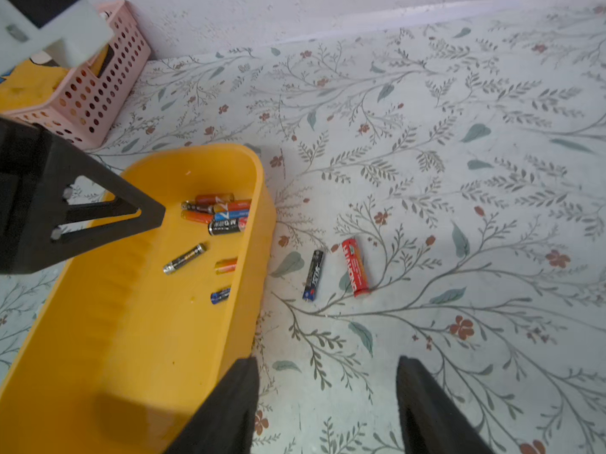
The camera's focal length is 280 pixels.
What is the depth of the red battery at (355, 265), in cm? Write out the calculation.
Real span: about 4.6 cm
Edges: (349, 239), (362, 294)
Apparent span = sqrt((362 - 349)^2 + (294 - 239)^2) = 57 px
Distance from the camera = focal length * real span / apparent span = 280 * 4.6 / 57 = 22.6 cm
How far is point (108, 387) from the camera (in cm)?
24.4
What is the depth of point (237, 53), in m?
0.475
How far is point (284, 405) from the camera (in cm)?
21.2
